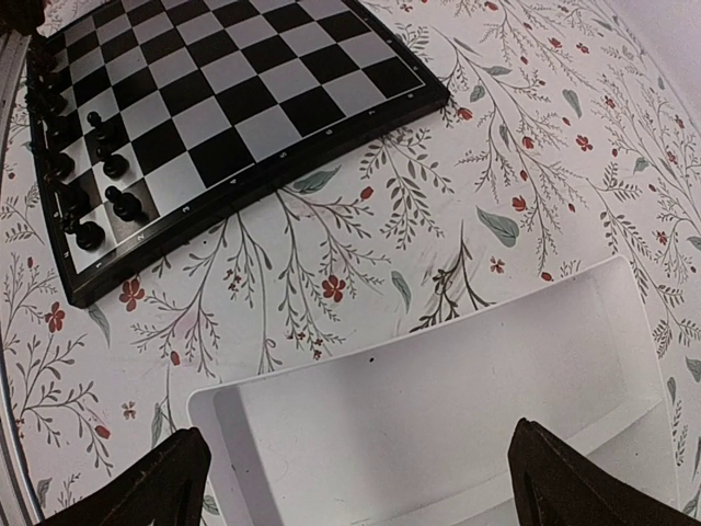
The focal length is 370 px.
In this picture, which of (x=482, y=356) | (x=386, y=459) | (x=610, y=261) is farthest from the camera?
(x=610, y=261)

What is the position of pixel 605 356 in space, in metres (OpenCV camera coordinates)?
(0.172, 0.066, 0.209)

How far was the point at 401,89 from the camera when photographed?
0.23m

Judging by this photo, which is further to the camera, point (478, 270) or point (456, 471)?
point (478, 270)

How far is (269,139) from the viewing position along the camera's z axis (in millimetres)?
213

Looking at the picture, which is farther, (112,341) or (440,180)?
(440,180)

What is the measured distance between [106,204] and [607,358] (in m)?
0.34

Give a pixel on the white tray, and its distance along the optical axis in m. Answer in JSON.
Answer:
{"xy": [437, 406], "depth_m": 0.194}

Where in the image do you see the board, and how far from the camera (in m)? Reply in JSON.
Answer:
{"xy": [220, 99], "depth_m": 0.219}

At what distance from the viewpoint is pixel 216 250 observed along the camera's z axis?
0.685 feet

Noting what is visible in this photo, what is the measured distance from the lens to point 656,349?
0.706 feet

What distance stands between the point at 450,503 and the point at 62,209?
29.5 centimetres

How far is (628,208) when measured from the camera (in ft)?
0.81

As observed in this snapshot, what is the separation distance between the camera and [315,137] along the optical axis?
0.710ft

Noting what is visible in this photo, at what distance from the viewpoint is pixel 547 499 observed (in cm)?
7.5

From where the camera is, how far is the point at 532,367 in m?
0.20

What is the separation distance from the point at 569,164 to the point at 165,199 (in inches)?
11.17

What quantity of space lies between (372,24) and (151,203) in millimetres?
206

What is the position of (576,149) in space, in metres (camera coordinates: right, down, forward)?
(0.181, -0.089, 0.255)
